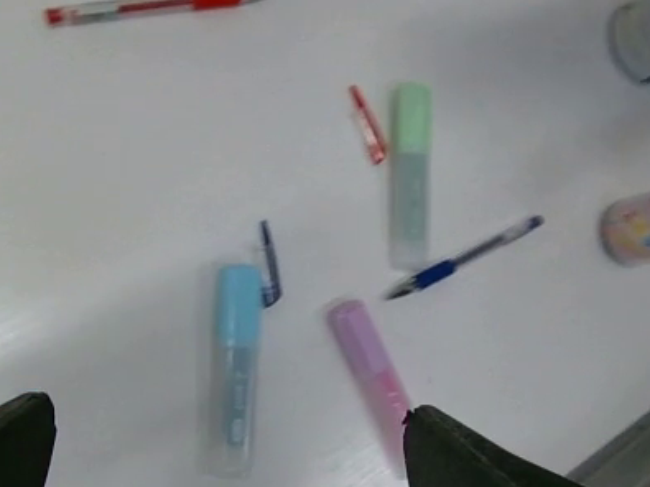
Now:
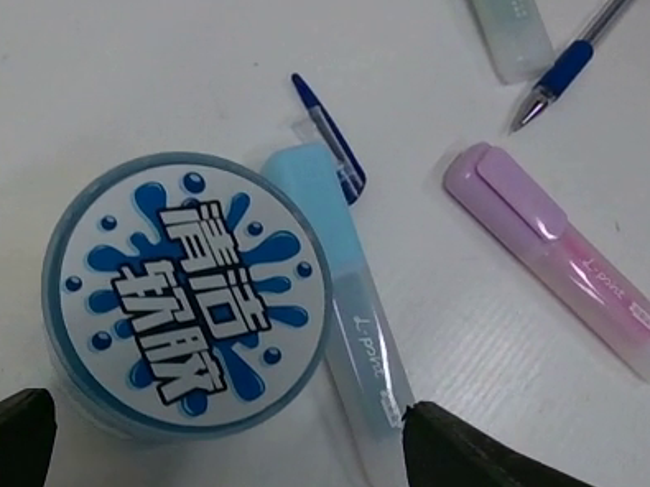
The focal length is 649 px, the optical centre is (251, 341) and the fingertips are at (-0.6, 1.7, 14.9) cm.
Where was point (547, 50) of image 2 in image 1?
[423, 259]
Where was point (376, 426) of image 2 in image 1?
[225, 438]
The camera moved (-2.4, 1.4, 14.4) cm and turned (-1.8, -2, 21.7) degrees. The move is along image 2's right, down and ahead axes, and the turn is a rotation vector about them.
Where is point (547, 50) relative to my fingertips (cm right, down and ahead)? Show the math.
Same point in image 1: (423, 259)
Lens distortion: small
Without the rotation = (423, 259) rotated by (1.8, 2, -21.7) degrees = (401, 175)
Shift in x = 401 - 547 = -146 px
Pixels from centre = 401 - 251 = 150 px
Depth = (focal length * move right - pixels from centre * move ahead) / shift = (649 * (-2.4) - 150 * 14.4) / (-146) = (-1557.6 - 2160) / (-146) = -3717.6 / (-146) = 25.5 cm
Right of the camera ≈ 11.8 cm
Down from the camera ≈ -11.6 cm
Offset = (right, down, depth) - fingertips = (11.8, -11.6, 25.5) - (-0.6, 1.7, 14.9) = (12.4, -13.3, 10.6) cm
If I closed now, would that point be between the fingertips? no
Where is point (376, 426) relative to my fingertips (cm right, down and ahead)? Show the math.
Same point in image 1: (225, 438)
Lens distortion: small
Without the rotation = (225, 438) rotated by (1.8, 2, -21.7) degrees = (281, 416)
Shift in x = 281 - 376 = -95 px
Pixels from centre = 281 - 251 = 30 px
Depth = (focal length * move right - pixels from centre * move ahead) / shift = (649 * (-2.4) - 30 * 14.4) / (-95) = (-1557.6 - 432) / (-95) = -1989.6 / (-95) = 20.9 cm
Right of the camera = (x - centre x) * depth / focal length = (376 - 251) * 20.9 / 649 = 4.0 cm
Down from the camera = (y - centre y) * depth / focal length = (426 - 341) * 20.9 / 649 = 2.7 cm
Offset = (right, down, depth) - fingertips = (4.0, 2.7, 20.9) - (-0.6, 1.7, 14.9) = (4.6, 1.0, 6.0) cm
If I closed now, would that point be between the fingertips? no
